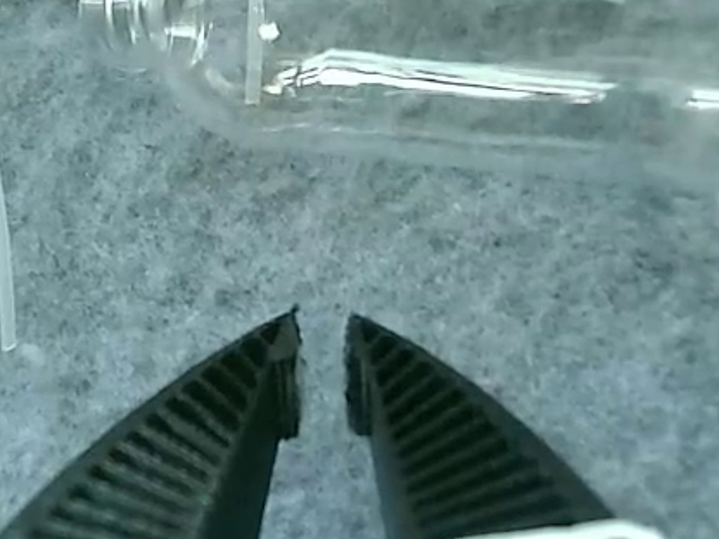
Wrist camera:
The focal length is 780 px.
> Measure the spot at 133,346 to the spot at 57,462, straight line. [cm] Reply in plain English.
Best guess: 3.0 cm.
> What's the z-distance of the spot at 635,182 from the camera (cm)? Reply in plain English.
The camera is 12.2 cm from the spot at 635,182.
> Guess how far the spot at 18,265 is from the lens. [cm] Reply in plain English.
Close to 15.7 cm.
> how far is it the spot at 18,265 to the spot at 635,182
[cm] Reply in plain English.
Just about 11.8 cm.
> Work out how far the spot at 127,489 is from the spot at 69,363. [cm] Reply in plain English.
My estimate is 6.9 cm.
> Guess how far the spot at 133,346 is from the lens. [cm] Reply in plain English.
I'd say 15.0 cm.
